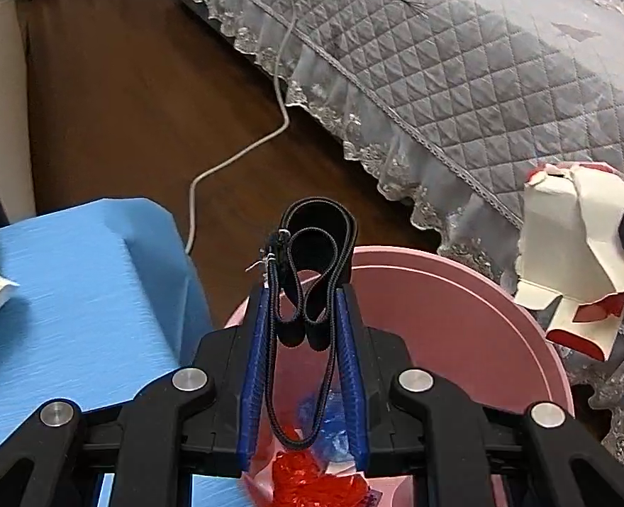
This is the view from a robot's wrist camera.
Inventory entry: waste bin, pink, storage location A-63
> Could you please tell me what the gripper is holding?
A folded black strap
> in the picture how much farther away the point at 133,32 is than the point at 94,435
113.2cm
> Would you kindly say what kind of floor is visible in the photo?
A dark brown, wood-look floor
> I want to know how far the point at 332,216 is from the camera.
13.5cm
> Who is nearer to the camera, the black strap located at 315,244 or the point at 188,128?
the black strap located at 315,244
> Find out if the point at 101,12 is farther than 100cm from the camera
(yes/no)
yes
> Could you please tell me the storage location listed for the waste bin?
The listed storage location is A-63.
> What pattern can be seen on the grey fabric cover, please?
It has a quilted diamond pattern.
